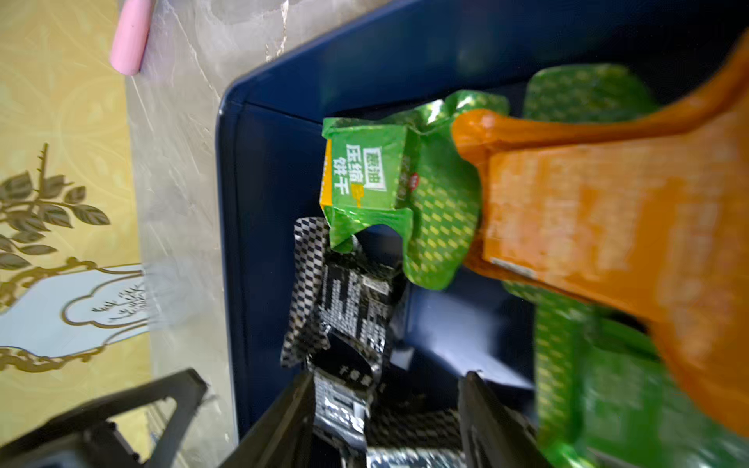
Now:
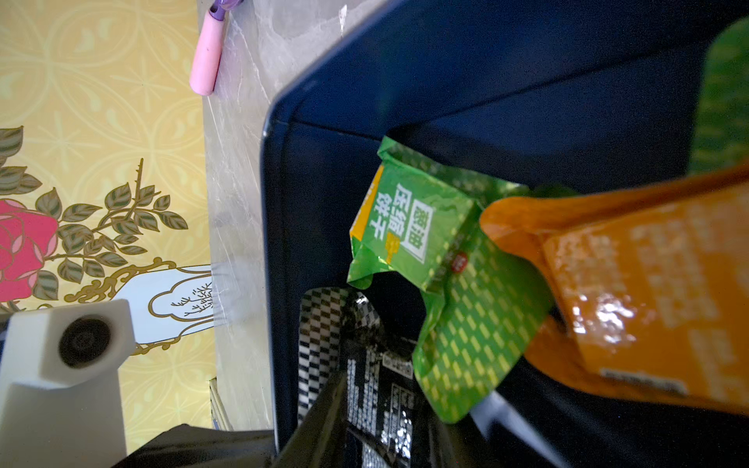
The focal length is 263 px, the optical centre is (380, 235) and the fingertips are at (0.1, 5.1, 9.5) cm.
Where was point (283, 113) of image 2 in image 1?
[238, 94]
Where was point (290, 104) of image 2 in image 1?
[246, 86]
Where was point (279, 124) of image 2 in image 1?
[232, 104]
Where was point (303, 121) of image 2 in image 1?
[255, 103]
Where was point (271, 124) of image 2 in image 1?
[227, 104]
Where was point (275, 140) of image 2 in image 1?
[229, 118]
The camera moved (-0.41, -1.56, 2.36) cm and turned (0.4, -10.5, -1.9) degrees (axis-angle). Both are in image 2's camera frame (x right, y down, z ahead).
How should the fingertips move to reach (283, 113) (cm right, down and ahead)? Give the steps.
Match in image 1: (238, 94)
Lens distortion: small, but non-square pixels can throw off triangulation
Depth ≈ 9.2 cm
Right of the camera ≈ -3.4 cm
Down from the camera ≈ -3.9 cm
Offset = (right, down, depth) - fingertips = (-3.4, -3.9, 9.2) - (0.1, 5.1, 9.5) = (-3.5, -9.0, -0.3) cm
Is that point where the fingertips would close? no
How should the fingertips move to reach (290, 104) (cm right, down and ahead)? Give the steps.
Match in image 1: (246, 86)
Lens distortion: small, but non-square pixels can throw off triangulation
Depth ≈ 8.8 cm
Right of the camera ≈ -3.0 cm
Down from the camera ≈ -4.1 cm
Offset = (right, down, depth) - fingertips = (-3.0, -4.1, 8.8) - (0.1, 5.1, 9.5) = (-3.1, -9.2, -0.7) cm
Is that point where the fingertips would close? no
